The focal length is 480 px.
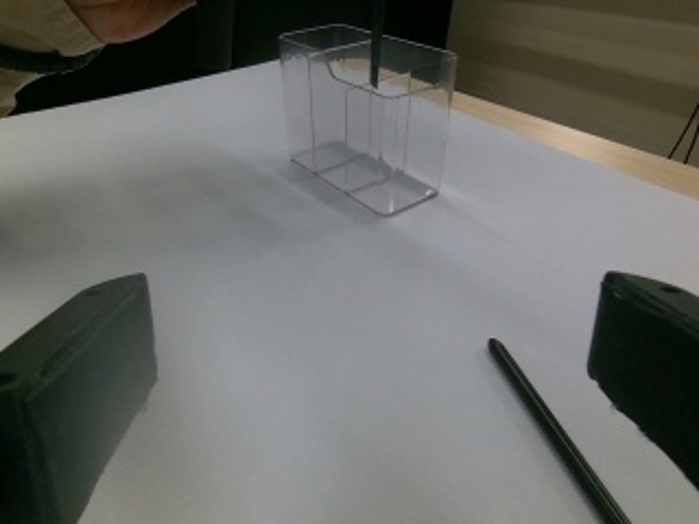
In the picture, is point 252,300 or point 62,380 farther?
point 252,300

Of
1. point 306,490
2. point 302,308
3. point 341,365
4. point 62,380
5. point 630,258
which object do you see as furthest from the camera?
point 630,258

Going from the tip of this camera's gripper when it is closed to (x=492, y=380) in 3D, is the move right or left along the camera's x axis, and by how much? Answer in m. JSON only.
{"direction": "right", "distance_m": 0.062}

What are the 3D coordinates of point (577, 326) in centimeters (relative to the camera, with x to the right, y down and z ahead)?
(11.8, 3.3, 25.0)

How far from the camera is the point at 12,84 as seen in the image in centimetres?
29.0

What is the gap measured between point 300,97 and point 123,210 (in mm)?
158

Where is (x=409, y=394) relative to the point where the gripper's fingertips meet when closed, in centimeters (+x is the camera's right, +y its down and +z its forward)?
(2.3, 5.2, 10.3)

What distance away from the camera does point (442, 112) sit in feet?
1.033

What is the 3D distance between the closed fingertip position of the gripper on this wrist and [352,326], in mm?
140

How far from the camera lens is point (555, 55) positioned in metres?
1.360

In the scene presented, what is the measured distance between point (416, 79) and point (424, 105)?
3.9 cm

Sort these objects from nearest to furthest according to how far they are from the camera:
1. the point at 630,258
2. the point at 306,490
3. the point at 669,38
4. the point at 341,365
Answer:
1. the point at 306,490
2. the point at 341,365
3. the point at 630,258
4. the point at 669,38

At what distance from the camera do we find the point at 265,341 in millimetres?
242

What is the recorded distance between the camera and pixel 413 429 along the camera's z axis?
201mm

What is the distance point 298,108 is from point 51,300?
0.716ft

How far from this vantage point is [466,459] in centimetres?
19.0

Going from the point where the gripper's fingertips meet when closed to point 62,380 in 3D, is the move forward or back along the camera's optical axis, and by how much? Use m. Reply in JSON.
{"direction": "back", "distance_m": 0.053}

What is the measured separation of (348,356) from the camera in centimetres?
23.4

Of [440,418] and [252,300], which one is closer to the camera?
[440,418]

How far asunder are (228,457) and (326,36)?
311 millimetres

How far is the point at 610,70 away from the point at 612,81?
0.029 metres

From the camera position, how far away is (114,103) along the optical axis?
1.742 feet

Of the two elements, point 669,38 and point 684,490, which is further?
point 669,38

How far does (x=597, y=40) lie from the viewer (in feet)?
4.164

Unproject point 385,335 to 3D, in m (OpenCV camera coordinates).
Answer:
(0.018, 0.038, 0.245)

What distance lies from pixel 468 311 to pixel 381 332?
0.051 meters

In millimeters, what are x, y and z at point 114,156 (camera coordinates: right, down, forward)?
(-214, -97, 421)
